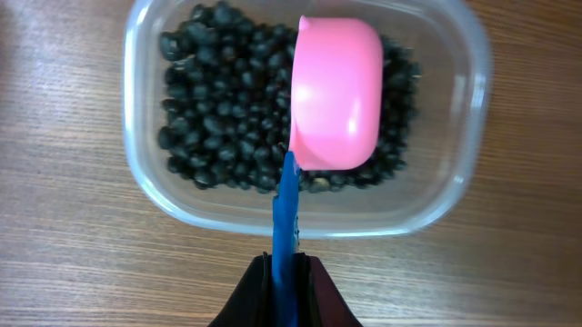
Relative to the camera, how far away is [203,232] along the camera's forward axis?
21.0cm

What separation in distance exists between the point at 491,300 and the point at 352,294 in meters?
0.123

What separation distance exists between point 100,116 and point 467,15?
0.843 ft

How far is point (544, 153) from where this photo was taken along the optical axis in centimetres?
22.8

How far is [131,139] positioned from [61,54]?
4.30 inches

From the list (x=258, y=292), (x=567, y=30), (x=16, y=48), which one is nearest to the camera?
(x=258, y=292)

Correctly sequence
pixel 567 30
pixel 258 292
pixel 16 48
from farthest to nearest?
pixel 567 30, pixel 16 48, pixel 258 292

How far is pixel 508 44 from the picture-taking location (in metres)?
0.209

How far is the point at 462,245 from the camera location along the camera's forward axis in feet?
0.771

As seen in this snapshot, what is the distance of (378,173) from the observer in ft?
0.589

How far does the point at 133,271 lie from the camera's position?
21.0 centimetres

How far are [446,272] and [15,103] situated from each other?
330mm

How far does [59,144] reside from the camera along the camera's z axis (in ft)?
0.623

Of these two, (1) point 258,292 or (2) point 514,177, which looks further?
(2) point 514,177

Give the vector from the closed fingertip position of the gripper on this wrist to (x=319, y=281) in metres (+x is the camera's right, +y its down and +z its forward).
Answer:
(0.008, -0.005, -0.021)

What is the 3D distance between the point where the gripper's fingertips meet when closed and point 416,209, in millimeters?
85

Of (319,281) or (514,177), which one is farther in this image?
(514,177)

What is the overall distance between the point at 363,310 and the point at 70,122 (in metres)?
0.252

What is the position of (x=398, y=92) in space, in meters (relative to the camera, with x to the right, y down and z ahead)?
(0.065, -0.041, 0.172)

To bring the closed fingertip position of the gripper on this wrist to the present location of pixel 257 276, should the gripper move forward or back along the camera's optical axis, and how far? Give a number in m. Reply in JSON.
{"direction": "back", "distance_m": 0.019}

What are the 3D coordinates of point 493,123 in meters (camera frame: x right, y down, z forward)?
(0.154, -0.029, 0.219)

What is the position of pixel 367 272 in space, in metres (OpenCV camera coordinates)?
(0.063, 0.086, 0.230)

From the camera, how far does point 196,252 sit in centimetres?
21.3

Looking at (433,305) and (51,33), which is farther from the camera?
(433,305)

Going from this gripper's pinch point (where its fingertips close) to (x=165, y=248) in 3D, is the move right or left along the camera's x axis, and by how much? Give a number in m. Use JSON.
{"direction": "left", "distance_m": 0.087}

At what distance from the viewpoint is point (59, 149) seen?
0.191 meters

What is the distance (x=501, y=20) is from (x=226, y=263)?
26.3 centimetres
